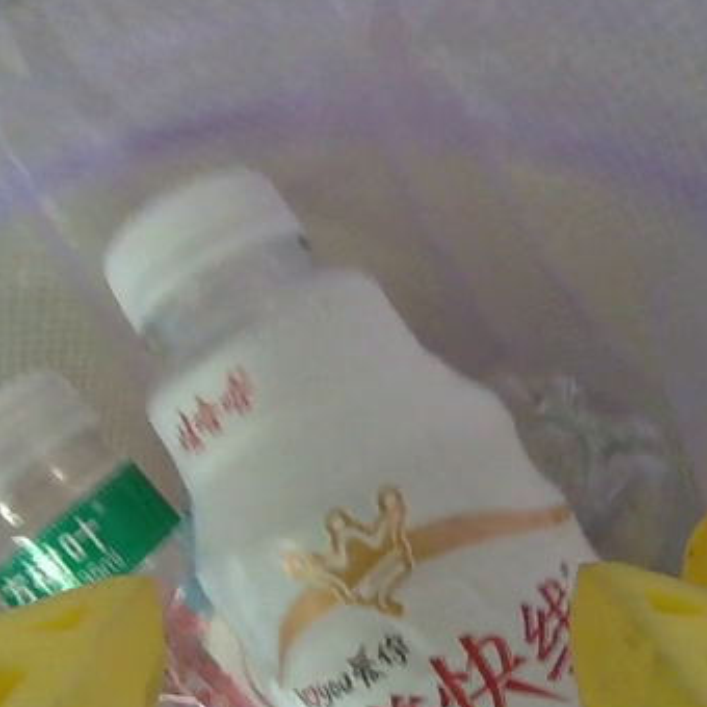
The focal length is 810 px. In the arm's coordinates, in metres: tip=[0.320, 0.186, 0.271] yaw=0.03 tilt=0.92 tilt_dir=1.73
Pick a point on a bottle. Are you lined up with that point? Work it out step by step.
Bottle: at (389, 554)
Spot straight below the gripper: (406, 631)
Error right in the image ≈ -0.002 m
Error up in the image ≈ 0.011 m
Image right, in the arm's axes = (cos(yaw), sin(yaw)) = (cos(0.03), sin(0.03)) = (1.000, 0.030)
Image up, in the arm's axes = (-sin(yaw), cos(yaw)) = (-0.030, 1.000)
Move = error right × image right + error up × image up = -0.002 × (1.000, 0.030) + 0.011 × (-0.030, 1.000) = (-0.002, 0.011) m
Goal = tip + move = (0.320, 0.186) + (-0.002, 0.011) = (0.318, 0.197) m
Distance to move = √((-0.002)² + 0.011²) = 0.011 m
Lined up (within 0.02 m)? 0.011 < 0.02, so yes
